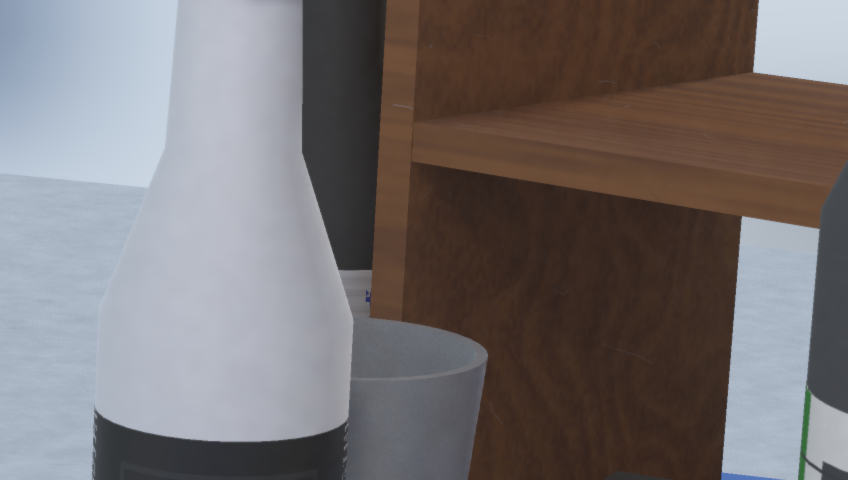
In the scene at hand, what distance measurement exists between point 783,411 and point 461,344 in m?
3.33

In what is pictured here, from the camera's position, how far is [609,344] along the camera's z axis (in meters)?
0.93

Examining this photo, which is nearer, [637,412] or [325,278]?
[325,278]

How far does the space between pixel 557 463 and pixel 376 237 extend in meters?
0.13

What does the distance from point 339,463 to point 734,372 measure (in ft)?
11.96

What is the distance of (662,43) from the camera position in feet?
3.04

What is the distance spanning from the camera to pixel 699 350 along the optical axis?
38.59 inches

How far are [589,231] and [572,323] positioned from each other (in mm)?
30

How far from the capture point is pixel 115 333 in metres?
0.64

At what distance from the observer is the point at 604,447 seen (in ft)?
3.07

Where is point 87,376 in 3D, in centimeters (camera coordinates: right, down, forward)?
(-48.0, 19.5, 400.7)

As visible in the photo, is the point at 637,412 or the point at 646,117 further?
the point at 637,412

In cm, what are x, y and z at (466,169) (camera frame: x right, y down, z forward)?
(1.2, -2.0, 80.6)

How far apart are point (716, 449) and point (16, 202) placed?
14.528ft

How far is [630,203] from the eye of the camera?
0.93 metres

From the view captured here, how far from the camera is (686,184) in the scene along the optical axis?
2.508ft

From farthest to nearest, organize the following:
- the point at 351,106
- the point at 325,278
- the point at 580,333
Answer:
the point at 580,333 → the point at 351,106 → the point at 325,278

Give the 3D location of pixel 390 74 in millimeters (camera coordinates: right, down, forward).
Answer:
(-10, -48, 816)

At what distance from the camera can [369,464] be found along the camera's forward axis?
0.71 m

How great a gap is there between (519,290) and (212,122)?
0.25 meters

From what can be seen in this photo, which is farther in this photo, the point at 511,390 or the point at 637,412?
the point at 637,412

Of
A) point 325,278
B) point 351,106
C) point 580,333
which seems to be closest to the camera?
point 325,278

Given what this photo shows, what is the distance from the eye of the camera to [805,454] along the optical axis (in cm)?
56.6
